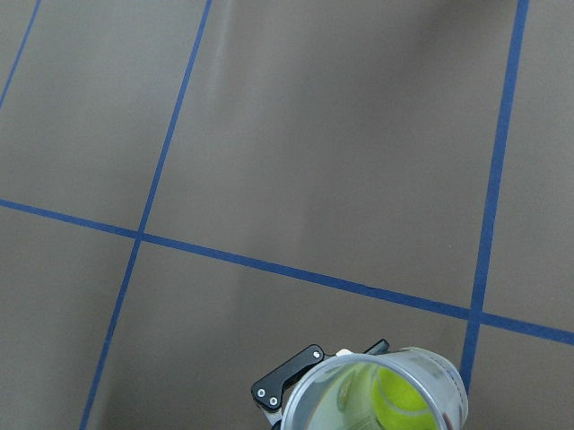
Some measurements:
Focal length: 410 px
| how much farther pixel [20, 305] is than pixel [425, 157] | 179 mm |
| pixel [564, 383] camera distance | 329 mm |
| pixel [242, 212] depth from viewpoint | 484 mm |
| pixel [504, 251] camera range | 369 mm |
